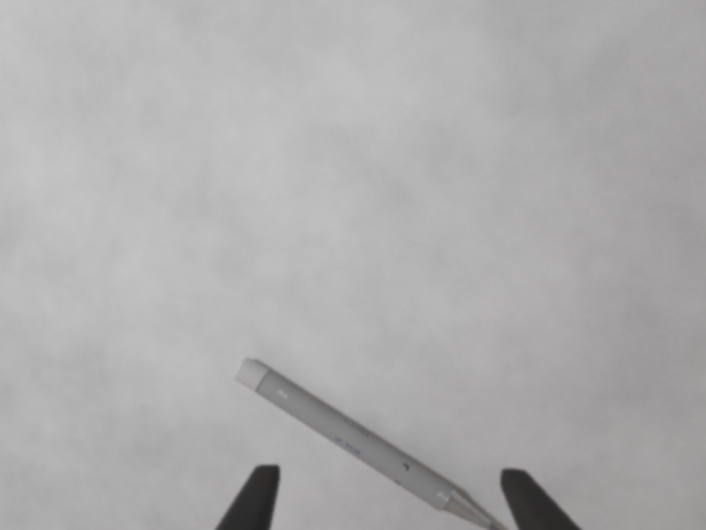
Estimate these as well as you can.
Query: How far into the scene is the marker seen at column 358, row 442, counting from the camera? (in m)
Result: 0.225
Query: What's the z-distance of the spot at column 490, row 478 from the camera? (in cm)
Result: 22.5
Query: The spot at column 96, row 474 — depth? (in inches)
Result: 10.8
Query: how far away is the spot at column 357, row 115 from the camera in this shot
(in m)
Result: 0.211
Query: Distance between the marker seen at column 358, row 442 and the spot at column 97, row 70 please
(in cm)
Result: 20.9
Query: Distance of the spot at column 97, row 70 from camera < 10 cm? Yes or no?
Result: no
